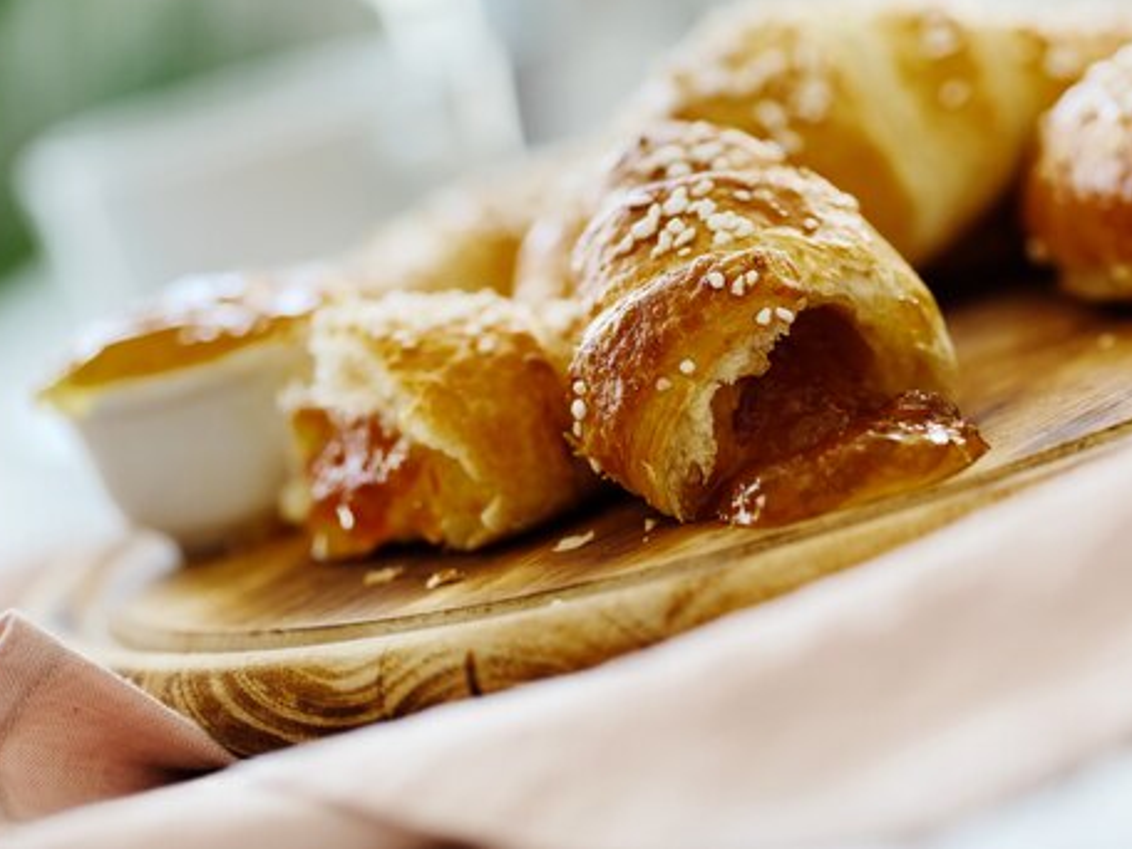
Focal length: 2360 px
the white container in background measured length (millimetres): 141
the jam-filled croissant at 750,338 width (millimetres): 57
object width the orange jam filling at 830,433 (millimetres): 37
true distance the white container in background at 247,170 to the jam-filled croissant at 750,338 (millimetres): 336
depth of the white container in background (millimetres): 665
